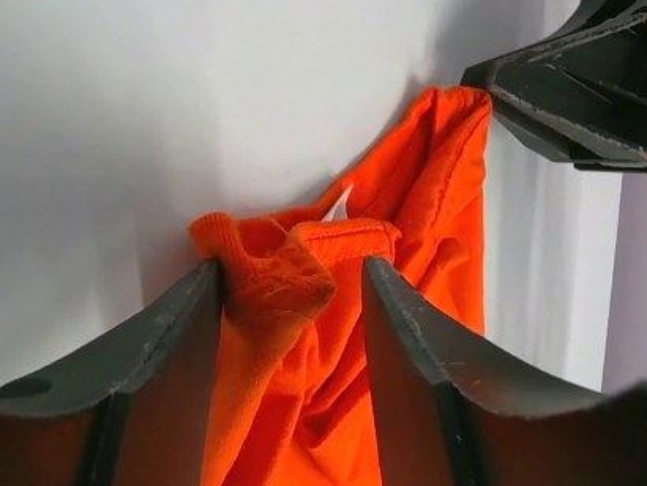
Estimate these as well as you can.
How far does the collar near 278,265 sit to either side of the jaws, in cm?

0.2 cm left

